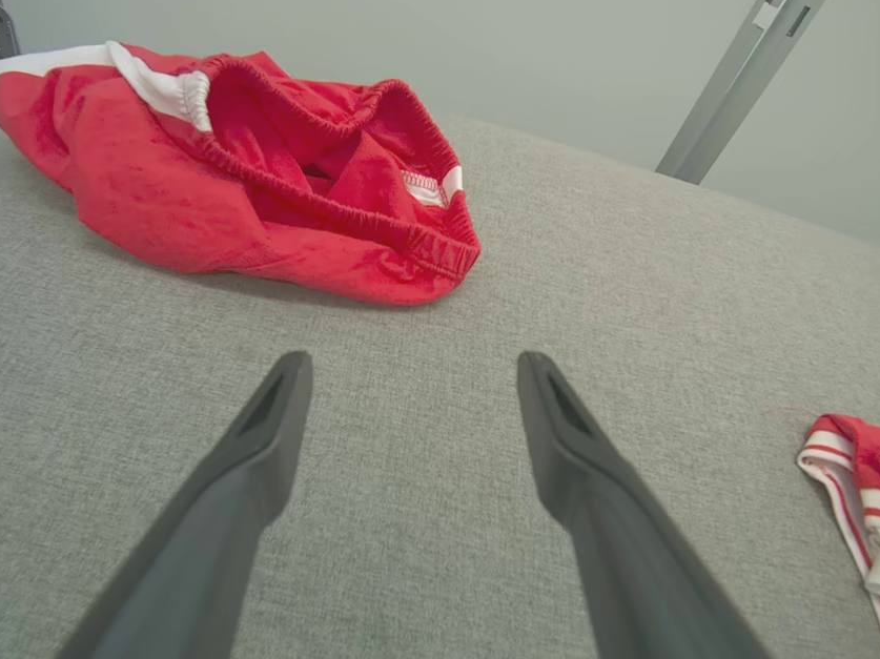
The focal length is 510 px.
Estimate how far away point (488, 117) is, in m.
0.726
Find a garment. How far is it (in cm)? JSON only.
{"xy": [260, 173], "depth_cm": 22.4}
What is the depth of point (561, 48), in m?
0.656
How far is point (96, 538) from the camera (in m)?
0.160
